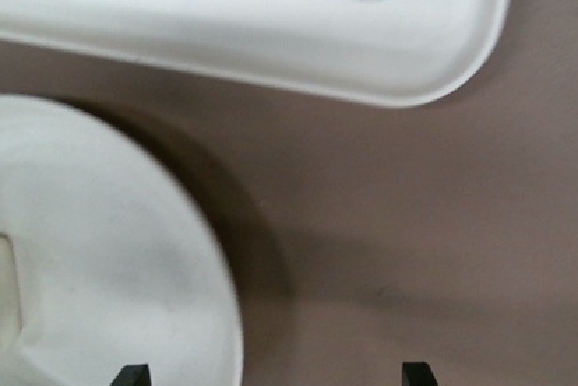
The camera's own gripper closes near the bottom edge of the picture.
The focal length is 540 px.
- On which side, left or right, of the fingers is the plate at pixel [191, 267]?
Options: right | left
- left
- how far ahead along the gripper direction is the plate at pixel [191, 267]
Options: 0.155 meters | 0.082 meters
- 0.082 meters
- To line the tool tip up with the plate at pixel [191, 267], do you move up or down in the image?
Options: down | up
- up
